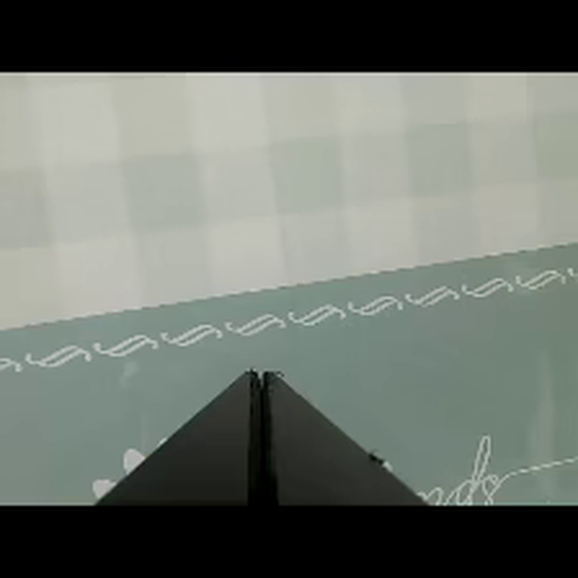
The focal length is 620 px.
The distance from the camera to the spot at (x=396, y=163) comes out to 0.350 m.
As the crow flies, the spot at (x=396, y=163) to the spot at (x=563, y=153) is 0.107 m.
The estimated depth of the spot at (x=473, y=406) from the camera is 0.369 m.
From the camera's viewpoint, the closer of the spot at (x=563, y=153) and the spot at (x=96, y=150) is the spot at (x=96, y=150).
